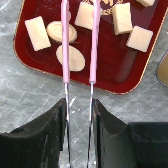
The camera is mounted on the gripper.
| distance camera to the surface at (6, 104) (m) | 0.216 |
| proximity winner the surface at (73, 120) vs the surface at (65, 18) | surface at (65, 18) |
| deeper object, the surface at (57, 56) vs the surface at (159, 96) | surface at (159, 96) |
| distance camera to the surface at (62, 125) (m) | 0.114 |
| distance from the surface at (159, 96) to the surface at (57, 56) (m) | 0.164 |
| d(the surface at (73, 120), the surface at (65, 18)) (m) | 0.143 |
| the surface at (32, 38) depth from viewpoint (m) | 0.182 |
